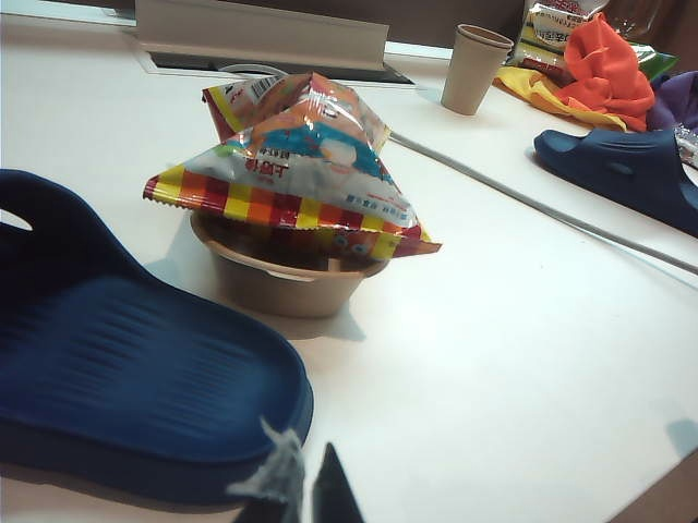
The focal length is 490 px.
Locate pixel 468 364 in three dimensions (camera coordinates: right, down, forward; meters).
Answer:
(0.067, 0.062, 0.303)

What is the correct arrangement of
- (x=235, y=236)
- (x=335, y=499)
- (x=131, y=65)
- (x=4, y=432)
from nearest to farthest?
(x=335, y=499) < (x=4, y=432) < (x=235, y=236) < (x=131, y=65)

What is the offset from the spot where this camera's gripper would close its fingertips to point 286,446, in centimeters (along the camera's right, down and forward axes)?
(-2.1, 3.8, 11.1)

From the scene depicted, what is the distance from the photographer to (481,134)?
0.65 meters

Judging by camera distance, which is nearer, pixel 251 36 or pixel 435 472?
pixel 435 472

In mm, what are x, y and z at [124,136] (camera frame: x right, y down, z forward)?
(-194, -105, 413)

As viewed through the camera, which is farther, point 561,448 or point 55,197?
point 561,448

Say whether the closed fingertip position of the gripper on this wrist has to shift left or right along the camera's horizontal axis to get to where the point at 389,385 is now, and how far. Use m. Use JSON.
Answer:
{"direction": "right", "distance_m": 0.027}

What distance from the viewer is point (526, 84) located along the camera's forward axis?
84.6cm

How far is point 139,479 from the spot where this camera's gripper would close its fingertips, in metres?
0.12

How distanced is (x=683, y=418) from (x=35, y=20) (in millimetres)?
738

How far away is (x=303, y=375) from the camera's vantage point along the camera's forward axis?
0.23 m

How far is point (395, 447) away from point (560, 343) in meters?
0.16

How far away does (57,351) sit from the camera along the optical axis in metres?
0.21

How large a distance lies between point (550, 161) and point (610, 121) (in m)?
0.28

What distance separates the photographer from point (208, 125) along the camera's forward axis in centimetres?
46.9

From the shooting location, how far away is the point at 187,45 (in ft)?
2.07

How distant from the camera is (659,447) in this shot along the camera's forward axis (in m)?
0.29

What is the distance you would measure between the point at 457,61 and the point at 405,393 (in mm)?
537

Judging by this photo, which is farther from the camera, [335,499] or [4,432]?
[4,432]

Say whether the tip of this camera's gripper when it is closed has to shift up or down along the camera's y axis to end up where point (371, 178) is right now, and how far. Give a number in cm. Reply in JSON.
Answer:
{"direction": "up", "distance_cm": 8.1}

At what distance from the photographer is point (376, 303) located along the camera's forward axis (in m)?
0.33

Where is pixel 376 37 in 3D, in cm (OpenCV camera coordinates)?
(2.9, -34.9, 76.8)

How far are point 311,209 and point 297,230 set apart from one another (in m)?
0.02

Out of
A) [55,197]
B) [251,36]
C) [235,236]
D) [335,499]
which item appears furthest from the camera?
[251,36]

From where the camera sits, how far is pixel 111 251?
0.24 m

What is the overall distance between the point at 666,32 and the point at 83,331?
4.195ft
